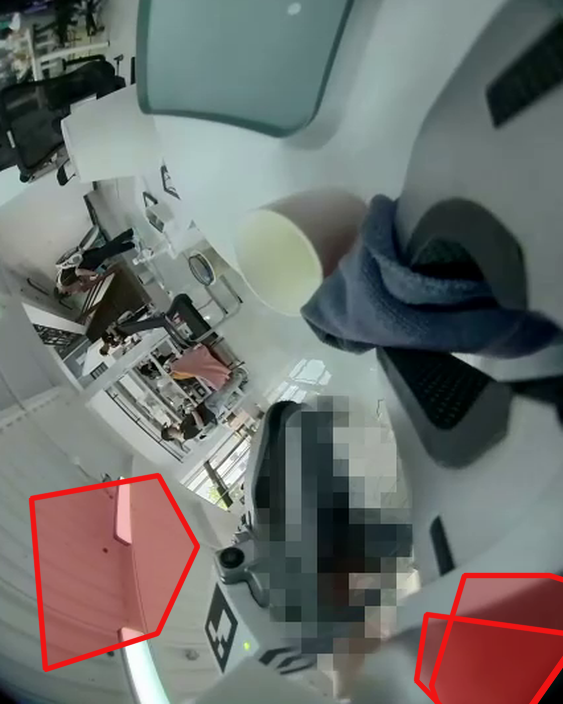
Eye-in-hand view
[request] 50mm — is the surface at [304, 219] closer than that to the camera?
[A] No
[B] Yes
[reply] [A] No
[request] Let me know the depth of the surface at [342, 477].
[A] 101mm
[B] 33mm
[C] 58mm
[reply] [A] 101mm
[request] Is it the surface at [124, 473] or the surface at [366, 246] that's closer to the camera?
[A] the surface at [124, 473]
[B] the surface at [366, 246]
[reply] [B] the surface at [366, 246]
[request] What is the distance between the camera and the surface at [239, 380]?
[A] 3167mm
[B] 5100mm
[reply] [A] 3167mm
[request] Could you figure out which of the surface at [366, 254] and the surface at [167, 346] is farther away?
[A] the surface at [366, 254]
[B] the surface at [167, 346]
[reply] [B] the surface at [167, 346]
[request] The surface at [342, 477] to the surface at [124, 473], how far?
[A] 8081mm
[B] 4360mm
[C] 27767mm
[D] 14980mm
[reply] [B] 4360mm
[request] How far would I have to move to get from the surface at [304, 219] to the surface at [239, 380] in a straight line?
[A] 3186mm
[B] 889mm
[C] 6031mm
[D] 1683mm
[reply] [A] 3186mm
